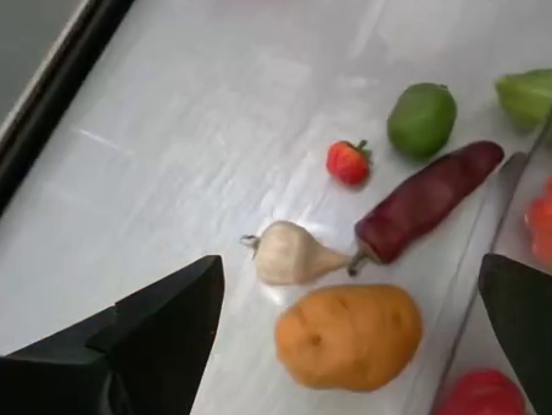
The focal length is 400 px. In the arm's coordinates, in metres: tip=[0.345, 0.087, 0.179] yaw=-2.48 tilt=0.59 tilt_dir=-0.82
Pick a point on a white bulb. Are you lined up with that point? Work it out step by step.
White bulb: pixel (289, 254)
Going straight down, the gripper lands at: (346, 290)
Gap right in the picture ~ -0.036 m
Gap up in the picture ~ 0.023 m
Picture right, in the arm's axes = (cos(yaw), sin(yaw)) = (cos(-2.48), sin(-2.48)) = (-0.789, -0.614)
Picture up, in the arm's axes = (-sin(yaw), cos(yaw)) = (0.614, -0.789)
Move = gap right * picture right + gap up * picture up = -0.036 * (-0.789, -0.614) + 0.023 * (0.614, -0.789) = (0.043, 0.004) m
Goal = tip + move = (0.345, 0.087) + (0.043, 0.004) = (0.388, 0.091) m
Distance to move = sqrt(0.043**2 + 0.004**2) = 0.043 m
Lined up (within 0.02 m)? 0.043 >= 0.02, so no
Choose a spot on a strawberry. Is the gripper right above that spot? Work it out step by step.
Strawberry: pixel (347, 161)
Going straight down, the gripper lands at: (346, 290)
Gap right in the picture ~ 0.003 m
Gap up in the picture ~ 0.089 m
Picture right, in the arm's axes = (cos(yaw), sin(yaw)) = (cos(-2.48), sin(-2.48)) = (-0.789, -0.614)
Picture up, in the arm's axes = (-sin(yaw), cos(yaw)) = (0.614, -0.789)
Move = gap right * picture right + gap up * picture up = 0.003 * (-0.789, -0.614) + 0.089 * (0.614, -0.789) = (0.052, -0.072) m
Goal = tip + move = (0.345, 0.087) + (0.052, -0.072) = (0.397, 0.015) m
Distance to move = sqrt(0.052**2 + (-0.072)**2) = 0.089 m
Lined up (within 0.02 m)? 0.089 >= 0.02, so no
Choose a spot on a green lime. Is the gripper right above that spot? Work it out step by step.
Green lime: pixel (422, 119)
Going straight down, the gripper lands at: (346, 290)
Gap right in the picture ~ 0.052 m
Gap up in the picture ~ 0.111 m
Picture right, in the arm's axes = (cos(yaw), sin(yaw)) = (cos(-2.48), sin(-2.48)) = (-0.789, -0.614)
Picture up, in the arm's axes = (-sin(yaw), cos(yaw)) = (0.614, -0.789)
Move = gap right * picture right + gap up * picture up = 0.052 * (-0.789, -0.614) + 0.111 * (0.614, -0.789) = (0.027, -0.120) m
Goal = tip + move = (0.345, 0.087) + (0.027, -0.120) = (0.372, -0.033) m
Distance to move = sqrt(0.027**2 + (-0.120)**2) = 0.123 m
Lined up (within 0.02 m)? 0.123 >= 0.02, so no
